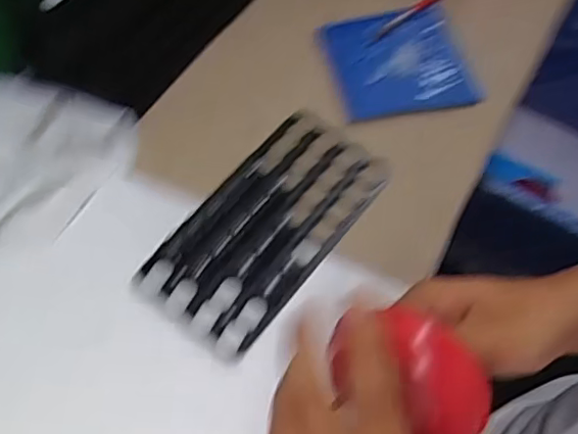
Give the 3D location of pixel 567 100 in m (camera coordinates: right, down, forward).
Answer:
(0.428, -0.179, 0.941)

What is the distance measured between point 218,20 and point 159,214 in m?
0.200

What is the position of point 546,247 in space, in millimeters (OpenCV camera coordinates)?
(325, 39, 772)

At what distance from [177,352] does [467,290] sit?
19.6 centimetres

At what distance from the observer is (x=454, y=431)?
0.298 meters

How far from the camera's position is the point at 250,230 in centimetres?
44.4

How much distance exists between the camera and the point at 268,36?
58.8cm

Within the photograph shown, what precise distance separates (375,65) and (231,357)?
0.274 meters

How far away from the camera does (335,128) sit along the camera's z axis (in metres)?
0.503

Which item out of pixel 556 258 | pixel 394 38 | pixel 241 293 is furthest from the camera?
pixel 556 258

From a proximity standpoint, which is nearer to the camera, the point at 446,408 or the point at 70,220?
the point at 446,408

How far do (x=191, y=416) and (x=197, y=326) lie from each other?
0.059 m

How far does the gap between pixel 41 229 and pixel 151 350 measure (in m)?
0.119

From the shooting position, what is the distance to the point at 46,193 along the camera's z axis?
44.8cm

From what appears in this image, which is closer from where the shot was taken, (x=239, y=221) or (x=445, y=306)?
(x=445, y=306)

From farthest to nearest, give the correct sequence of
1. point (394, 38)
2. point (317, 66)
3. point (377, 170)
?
point (317, 66) > point (394, 38) > point (377, 170)

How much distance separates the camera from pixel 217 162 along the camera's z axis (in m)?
0.577

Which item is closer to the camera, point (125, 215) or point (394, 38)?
point (125, 215)

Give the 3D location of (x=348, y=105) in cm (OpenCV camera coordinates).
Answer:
(4.9, -9.2, 50.8)

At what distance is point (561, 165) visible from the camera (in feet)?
3.245

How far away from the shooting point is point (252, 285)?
43.4 centimetres

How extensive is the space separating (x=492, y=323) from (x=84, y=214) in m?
0.291

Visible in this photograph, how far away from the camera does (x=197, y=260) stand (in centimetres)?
43.6
